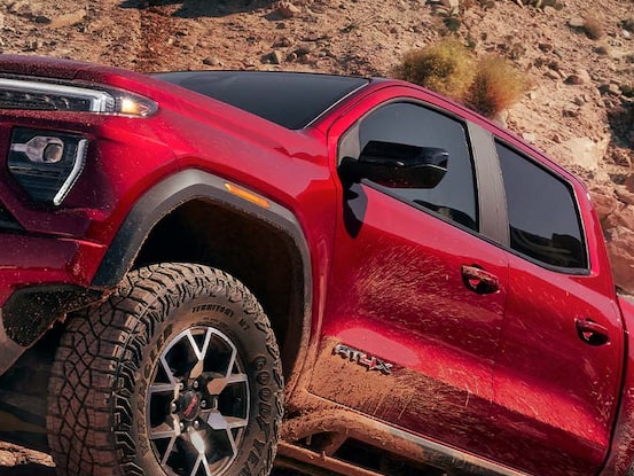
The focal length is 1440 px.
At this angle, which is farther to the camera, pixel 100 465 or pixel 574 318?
pixel 574 318

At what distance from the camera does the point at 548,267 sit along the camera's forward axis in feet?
19.6

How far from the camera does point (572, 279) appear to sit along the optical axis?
6103mm

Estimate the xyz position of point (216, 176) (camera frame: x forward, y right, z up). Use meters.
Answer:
(4.51, -0.32, 0.19)

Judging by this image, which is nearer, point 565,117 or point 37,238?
point 37,238

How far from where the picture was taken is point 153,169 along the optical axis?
4.30m

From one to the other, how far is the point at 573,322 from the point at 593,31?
1591cm

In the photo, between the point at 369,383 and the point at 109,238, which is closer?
the point at 109,238

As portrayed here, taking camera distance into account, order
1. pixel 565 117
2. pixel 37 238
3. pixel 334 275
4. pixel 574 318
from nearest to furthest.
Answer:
pixel 37 238 < pixel 334 275 < pixel 574 318 < pixel 565 117

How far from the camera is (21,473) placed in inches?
202

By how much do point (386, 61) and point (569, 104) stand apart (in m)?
2.53

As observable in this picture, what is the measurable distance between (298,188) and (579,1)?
18.2 meters

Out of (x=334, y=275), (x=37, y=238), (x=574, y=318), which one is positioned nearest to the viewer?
(x=37, y=238)

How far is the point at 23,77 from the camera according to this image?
14.2 ft

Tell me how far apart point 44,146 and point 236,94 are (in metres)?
1.32

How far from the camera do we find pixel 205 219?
4.80 metres

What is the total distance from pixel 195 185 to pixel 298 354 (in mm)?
761

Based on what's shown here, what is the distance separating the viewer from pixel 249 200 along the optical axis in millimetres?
4584

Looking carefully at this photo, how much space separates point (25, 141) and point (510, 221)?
2.32m

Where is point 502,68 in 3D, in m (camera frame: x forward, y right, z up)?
(18.43, 2.32, 2.12)

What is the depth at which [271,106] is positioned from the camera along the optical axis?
5258mm

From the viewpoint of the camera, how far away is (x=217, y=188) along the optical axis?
4.50 m

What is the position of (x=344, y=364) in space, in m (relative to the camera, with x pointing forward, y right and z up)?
(5.00, 0.09, -0.44)
